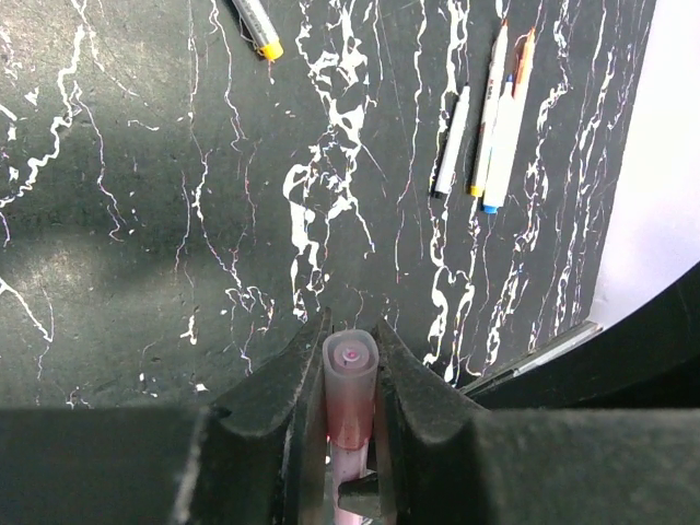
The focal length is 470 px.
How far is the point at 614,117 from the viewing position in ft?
1.843

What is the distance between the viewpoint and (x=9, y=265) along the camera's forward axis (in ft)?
0.598

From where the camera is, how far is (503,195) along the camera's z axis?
408 millimetres

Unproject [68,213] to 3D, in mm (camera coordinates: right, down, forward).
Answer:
(-114, -20, 192)

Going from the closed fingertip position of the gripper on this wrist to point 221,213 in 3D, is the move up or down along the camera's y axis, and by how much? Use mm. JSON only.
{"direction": "up", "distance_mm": 45}

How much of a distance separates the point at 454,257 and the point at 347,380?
0.305 m

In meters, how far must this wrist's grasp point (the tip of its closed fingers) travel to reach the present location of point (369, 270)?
0.178

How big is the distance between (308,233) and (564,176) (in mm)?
348

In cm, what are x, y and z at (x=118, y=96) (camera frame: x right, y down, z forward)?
(-9.5, -6.8, 19.4)

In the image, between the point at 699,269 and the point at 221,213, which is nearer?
the point at 699,269

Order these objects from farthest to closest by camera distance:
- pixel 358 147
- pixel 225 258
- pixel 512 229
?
pixel 512 229 > pixel 358 147 > pixel 225 258

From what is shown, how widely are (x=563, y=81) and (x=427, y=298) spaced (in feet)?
0.852

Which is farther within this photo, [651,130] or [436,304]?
[651,130]

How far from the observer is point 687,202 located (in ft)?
1.959

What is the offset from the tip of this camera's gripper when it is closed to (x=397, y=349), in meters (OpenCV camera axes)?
(0.011, 0.001, -0.037)

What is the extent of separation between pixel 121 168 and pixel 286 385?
15.4 centimetres

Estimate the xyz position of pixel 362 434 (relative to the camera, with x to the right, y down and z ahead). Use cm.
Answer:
(0.3, 4.4, 12.2)

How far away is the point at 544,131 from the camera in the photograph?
45.0 centimetres

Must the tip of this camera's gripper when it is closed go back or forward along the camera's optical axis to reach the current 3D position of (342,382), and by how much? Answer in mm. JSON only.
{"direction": "back", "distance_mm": 44}

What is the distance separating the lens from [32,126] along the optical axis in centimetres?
17.7

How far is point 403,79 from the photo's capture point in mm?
303

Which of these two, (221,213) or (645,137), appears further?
(645,137)

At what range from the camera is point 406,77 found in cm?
30.5

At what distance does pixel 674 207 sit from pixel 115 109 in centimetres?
66.5

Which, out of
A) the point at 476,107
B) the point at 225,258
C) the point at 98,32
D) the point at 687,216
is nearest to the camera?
the point at 98,32

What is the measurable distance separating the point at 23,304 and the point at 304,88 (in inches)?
6.56

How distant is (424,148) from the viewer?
334 millimetres
